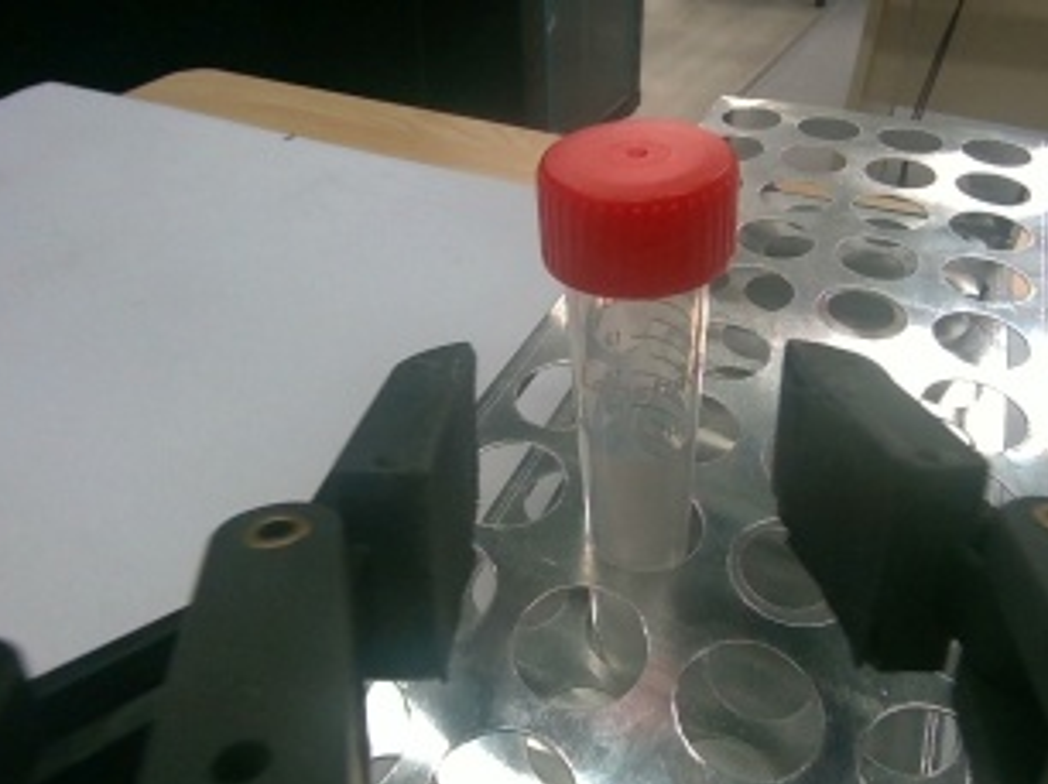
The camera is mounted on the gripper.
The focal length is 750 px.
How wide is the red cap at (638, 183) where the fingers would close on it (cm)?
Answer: 1.7 centimetres.
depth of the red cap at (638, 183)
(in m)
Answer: 0.063 metres.
